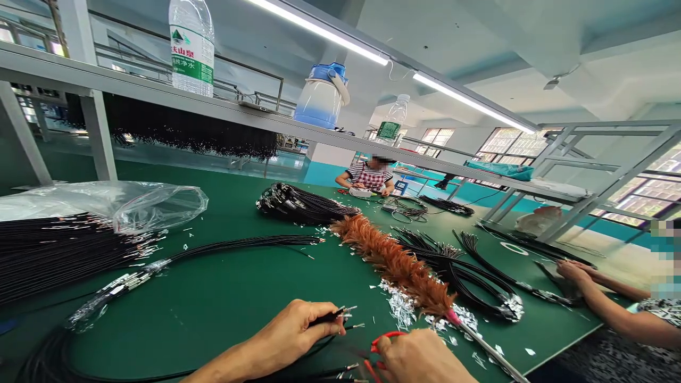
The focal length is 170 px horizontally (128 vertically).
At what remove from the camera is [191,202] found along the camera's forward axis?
0.637 metres

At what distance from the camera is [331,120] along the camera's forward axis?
0.454 metres

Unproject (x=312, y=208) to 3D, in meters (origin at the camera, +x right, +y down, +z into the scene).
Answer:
(-0.087, 0.086, 0.613)

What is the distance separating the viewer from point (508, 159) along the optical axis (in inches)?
221.70

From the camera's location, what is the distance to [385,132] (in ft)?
1.560

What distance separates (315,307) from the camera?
229 mm

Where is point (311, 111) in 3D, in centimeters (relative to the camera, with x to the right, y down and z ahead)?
(-6.4, -27.3, 42.8)

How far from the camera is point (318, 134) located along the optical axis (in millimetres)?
399

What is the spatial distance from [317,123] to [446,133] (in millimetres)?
9447

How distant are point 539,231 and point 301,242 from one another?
2.036 metres

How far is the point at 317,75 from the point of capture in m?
0.390

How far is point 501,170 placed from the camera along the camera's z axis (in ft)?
2.837

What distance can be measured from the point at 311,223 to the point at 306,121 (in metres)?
0.502

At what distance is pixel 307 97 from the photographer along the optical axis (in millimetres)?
413

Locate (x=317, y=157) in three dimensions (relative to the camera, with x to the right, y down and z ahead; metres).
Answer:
(-0.218, -0.528, 1.981)

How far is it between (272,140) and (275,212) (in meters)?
1.526

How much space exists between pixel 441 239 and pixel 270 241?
2.736 ft

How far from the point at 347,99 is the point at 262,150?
1606 millimetres
